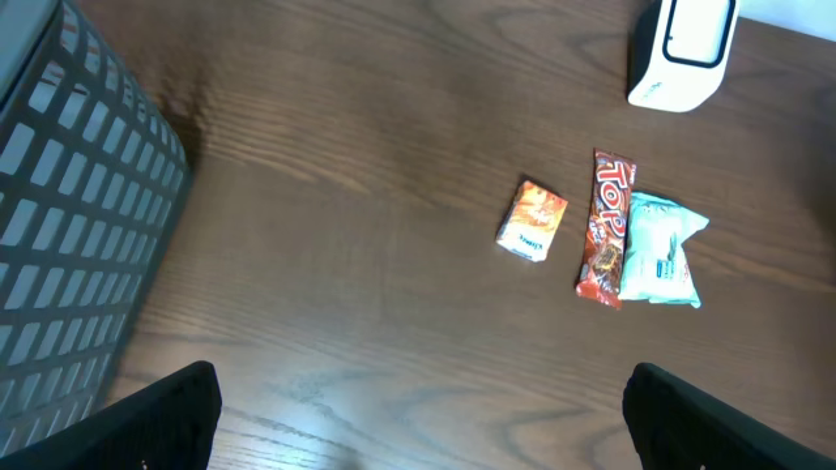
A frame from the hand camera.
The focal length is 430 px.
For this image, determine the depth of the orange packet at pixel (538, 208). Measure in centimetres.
Its depth is about 46.0 centimetres.

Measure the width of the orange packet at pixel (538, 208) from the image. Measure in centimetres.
I'd estimate 5.4 centimetres.

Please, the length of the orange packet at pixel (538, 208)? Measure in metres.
Around 0.077 metres, longest side.

